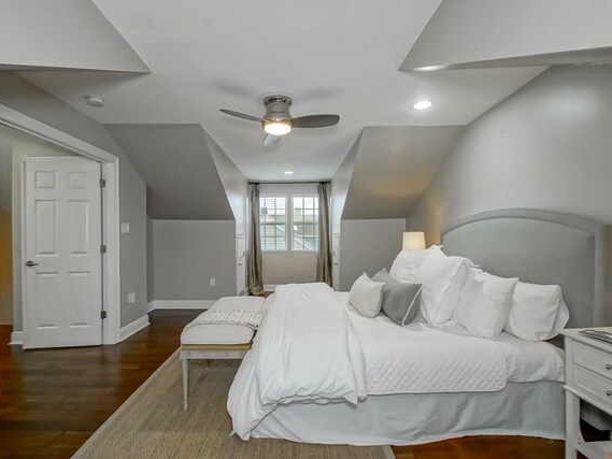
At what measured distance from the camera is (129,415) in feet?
6.65

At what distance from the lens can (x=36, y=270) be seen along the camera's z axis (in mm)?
3169

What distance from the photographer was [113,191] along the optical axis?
3.36 meters

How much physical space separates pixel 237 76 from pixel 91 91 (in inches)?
50.6

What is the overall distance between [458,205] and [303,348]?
2.52 m

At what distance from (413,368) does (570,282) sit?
1138 mm

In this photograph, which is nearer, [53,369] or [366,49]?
[366,49]

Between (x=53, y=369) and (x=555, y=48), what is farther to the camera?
(x=53, y=369)

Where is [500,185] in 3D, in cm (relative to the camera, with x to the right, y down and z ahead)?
(169, -38, 265)

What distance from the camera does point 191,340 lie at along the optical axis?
2.09m

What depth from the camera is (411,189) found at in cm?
431

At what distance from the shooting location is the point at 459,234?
3.13 metres

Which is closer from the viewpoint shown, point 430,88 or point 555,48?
point 555,48

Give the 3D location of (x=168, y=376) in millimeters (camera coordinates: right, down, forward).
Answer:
(-1192, 1272, 2584)

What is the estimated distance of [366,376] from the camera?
1.73m

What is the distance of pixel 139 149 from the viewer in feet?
11.6

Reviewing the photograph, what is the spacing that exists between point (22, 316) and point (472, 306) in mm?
4466

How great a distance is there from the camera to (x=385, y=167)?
3.88 m

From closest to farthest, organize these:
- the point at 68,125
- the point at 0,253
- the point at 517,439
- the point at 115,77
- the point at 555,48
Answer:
the point at 555,48, the point at 517,439, the point at 115,77, the point at 68,125, the point at 0,253

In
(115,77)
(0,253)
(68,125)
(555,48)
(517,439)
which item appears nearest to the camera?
(555,48)

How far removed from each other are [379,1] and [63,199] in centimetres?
352

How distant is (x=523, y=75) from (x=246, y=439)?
10.2 feet

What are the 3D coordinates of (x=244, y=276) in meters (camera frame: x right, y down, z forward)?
(-1.19, 0.91, 5.79)
